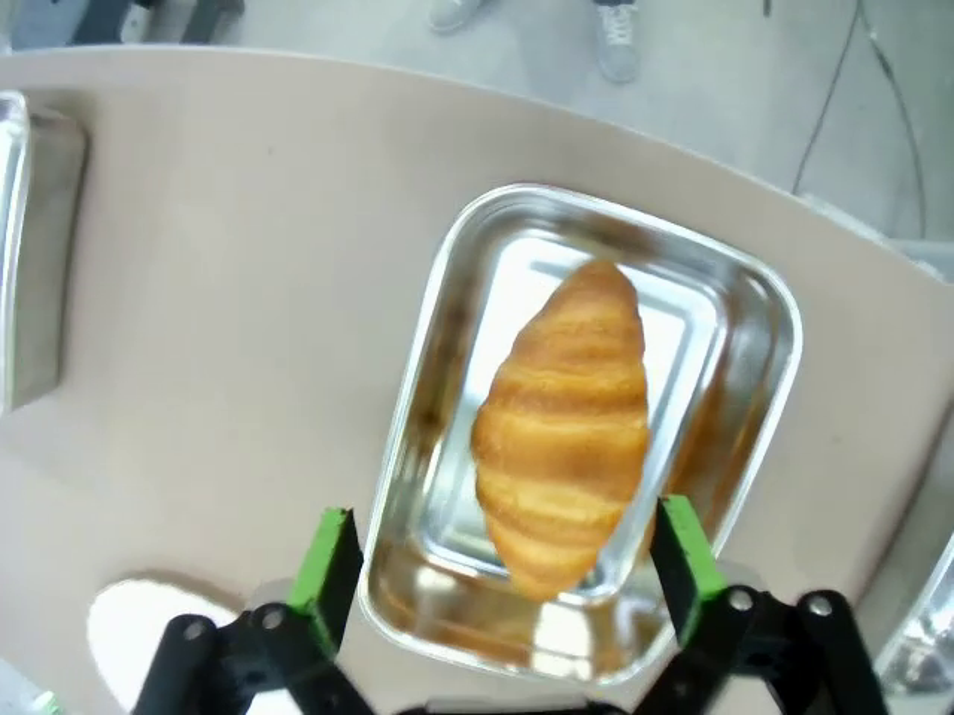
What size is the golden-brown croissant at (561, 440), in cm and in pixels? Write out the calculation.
Actual span: about 12.1 cm
Edges: (501, 561), (636, 292)
Span in the image = sqrt((636 - 501)^2 + (561 - 292)^2) = 301 px
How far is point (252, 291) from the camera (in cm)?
23.4
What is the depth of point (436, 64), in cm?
101.0
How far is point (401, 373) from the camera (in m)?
0.24
